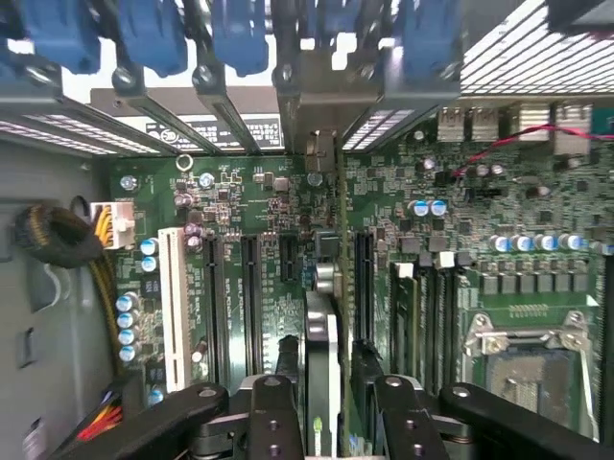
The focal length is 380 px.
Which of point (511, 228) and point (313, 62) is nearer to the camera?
point (313, 62)

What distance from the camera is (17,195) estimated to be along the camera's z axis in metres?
0.144

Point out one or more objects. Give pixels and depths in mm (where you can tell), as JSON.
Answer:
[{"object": "motherboard", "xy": [250, 201], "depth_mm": 205}, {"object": "gpu", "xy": [321, 335]}, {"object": "CPU socket", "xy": [528, 356], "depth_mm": 214}]

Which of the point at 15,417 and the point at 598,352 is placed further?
the point at 598,352

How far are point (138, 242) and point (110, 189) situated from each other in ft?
0.106

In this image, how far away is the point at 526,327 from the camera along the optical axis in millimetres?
214

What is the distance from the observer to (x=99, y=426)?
173mm

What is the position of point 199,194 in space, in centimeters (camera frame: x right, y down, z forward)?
(-5.8, -2.2, 20.3)

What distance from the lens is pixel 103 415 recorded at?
0.583 ft

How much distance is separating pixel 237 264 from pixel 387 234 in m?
0.084

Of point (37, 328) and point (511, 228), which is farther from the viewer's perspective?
point (511, 228)

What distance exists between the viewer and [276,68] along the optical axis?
0.094 meters

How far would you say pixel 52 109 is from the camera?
10.1 centimetres

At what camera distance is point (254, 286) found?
207 millimetres

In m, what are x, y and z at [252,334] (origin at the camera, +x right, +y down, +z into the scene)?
(-0.030, 0.056, 0.209)

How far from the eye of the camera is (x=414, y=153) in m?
0.206

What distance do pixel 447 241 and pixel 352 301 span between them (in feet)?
0.204

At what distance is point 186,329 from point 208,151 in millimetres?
95
